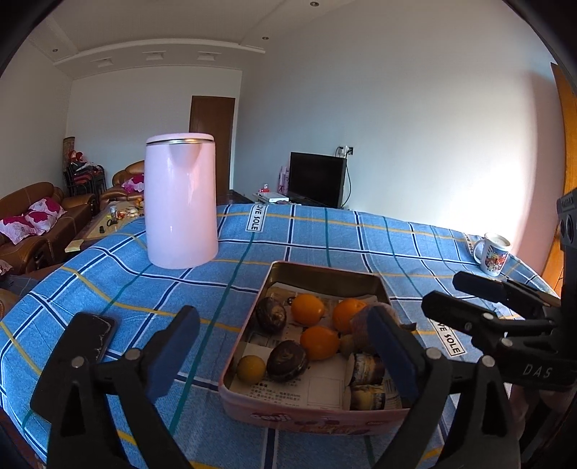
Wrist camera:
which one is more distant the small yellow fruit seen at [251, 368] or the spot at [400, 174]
It would be the spot at [400, 174].

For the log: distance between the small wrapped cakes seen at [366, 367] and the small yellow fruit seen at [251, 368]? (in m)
It's about 0.097m.

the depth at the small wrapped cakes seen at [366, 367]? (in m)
Somewhere near 0.156m.

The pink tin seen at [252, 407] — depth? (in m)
0.116m or so.

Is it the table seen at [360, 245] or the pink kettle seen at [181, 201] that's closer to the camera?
That would be the pink kettle.

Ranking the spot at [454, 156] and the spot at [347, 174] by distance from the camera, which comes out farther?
The spot at [347, 174], it's more distant.

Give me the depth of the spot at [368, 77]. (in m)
Looks like 1.300m.

